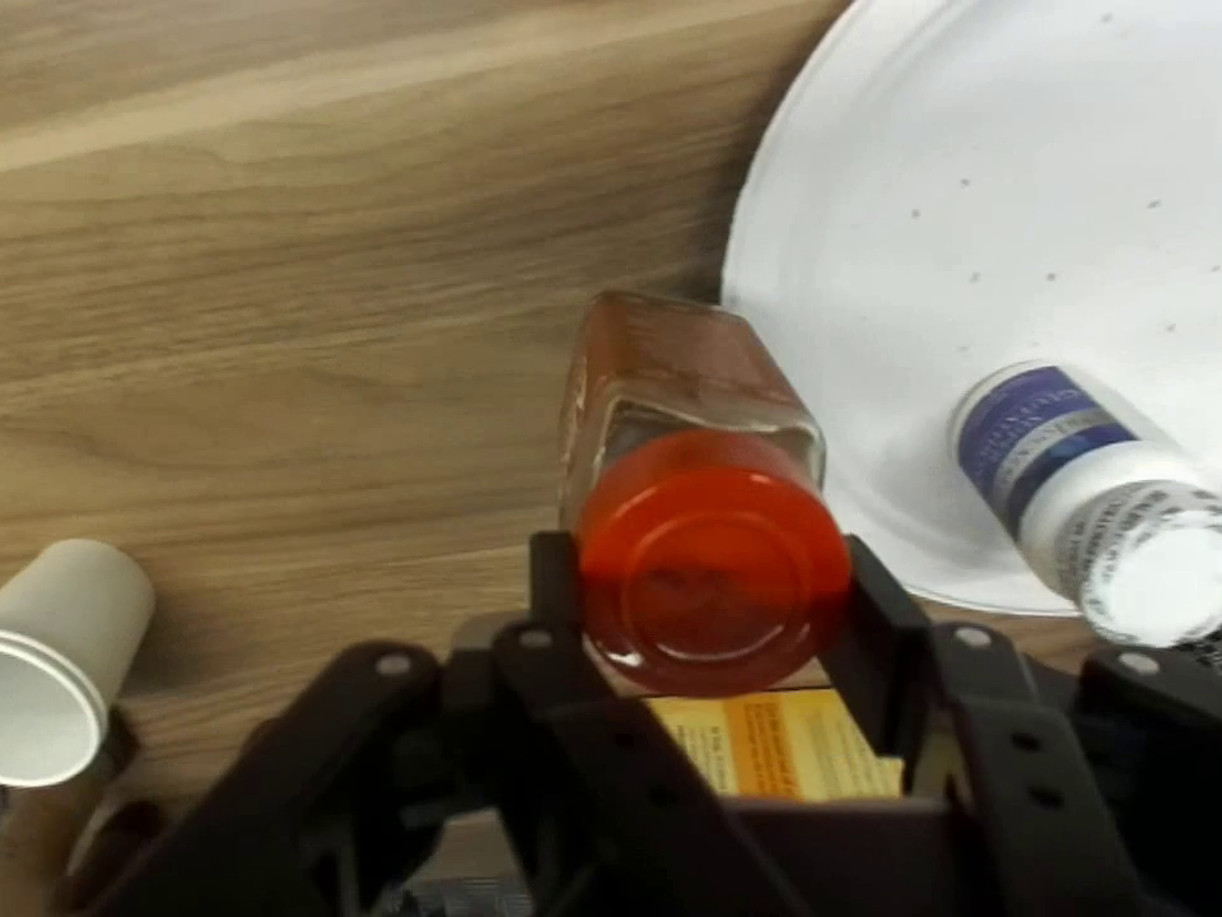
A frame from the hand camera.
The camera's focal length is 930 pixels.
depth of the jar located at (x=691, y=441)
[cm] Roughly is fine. 15 cm
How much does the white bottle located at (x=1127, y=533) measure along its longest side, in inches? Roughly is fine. 4 in
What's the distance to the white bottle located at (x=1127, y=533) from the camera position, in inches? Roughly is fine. 9 in
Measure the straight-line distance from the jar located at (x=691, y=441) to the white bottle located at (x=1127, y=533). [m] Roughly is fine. 0.14 m
